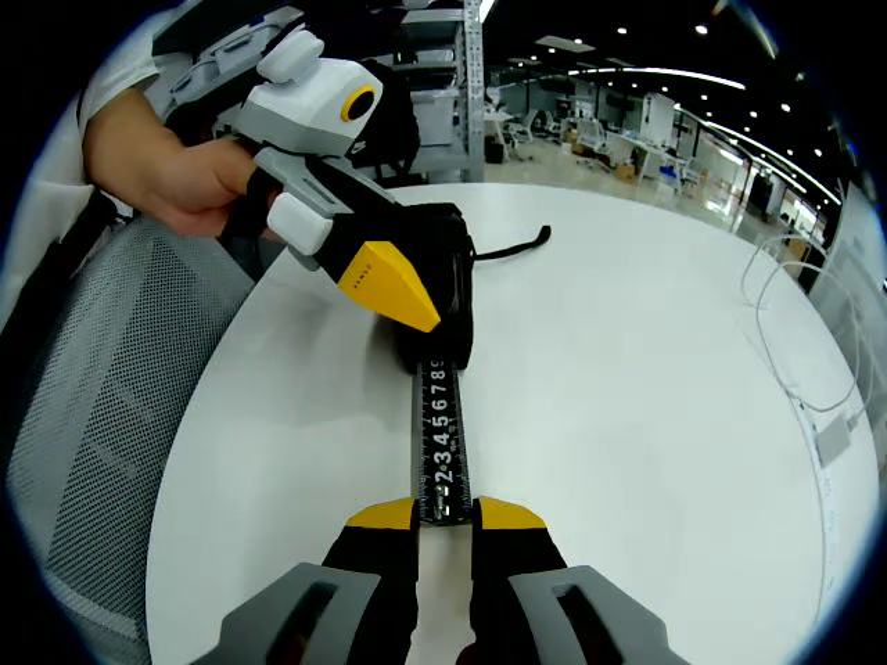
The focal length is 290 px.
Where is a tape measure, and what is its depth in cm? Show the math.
Pixel: (441, 460)
Edges: (417, 444), (463, 440)
Size in pixels = √((463 − 417)² + (444 − 440)²) = 46 px
Real size ≈ 2.1 cm
Depth = focal length × real size / size in pixels = 290 × 2.1 / 46 = 13.2 cm
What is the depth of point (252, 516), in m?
0.12
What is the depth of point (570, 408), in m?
0.16
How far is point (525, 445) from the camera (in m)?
0.15
